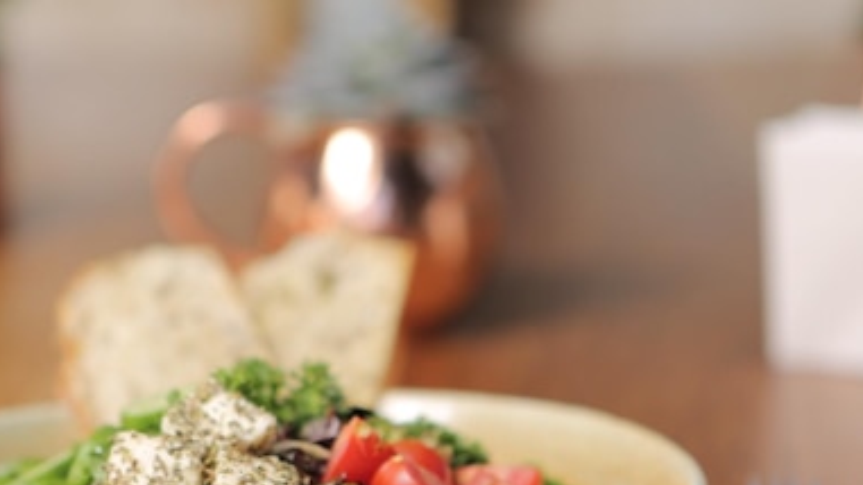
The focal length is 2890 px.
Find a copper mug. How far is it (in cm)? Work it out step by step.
Position in the image: (349, 193)
Edges: (164, 152), (499, 220)
Size in the image = √((499 - 164)² + (220 - 152)²) = 342 px
Physical size ≈ 14.1 cm
Depth = focal length · physical size / size in the image = 2890 · 14.1 / 342 = 119.1 cm
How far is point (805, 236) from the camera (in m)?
1.140
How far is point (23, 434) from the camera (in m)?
0.899
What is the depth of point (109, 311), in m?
0.977
